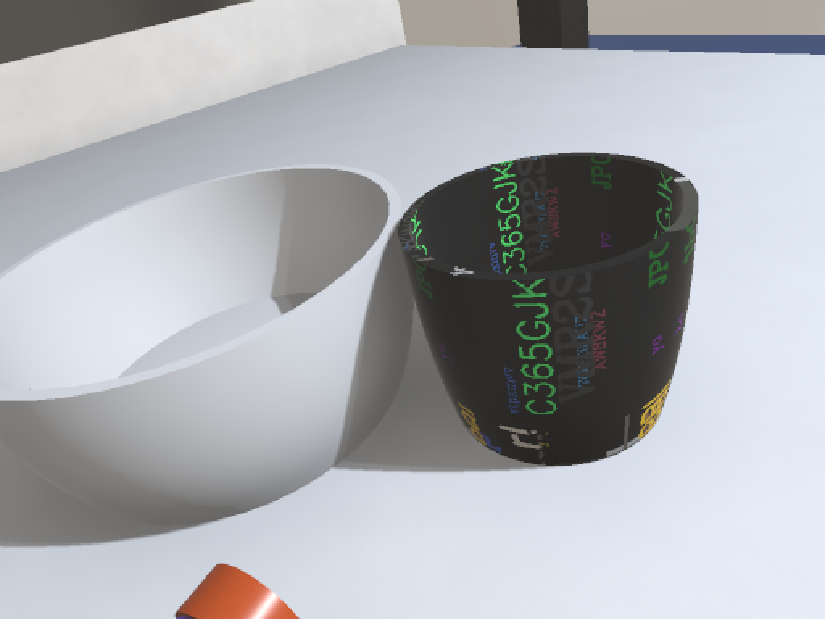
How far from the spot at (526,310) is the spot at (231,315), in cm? 20.8
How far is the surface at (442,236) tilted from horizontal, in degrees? 89
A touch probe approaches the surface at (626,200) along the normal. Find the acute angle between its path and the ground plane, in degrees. 1
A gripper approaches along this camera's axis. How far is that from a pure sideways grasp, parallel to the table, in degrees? 32
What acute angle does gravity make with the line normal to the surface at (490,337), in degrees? 88
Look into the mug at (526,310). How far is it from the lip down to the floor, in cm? 7.3
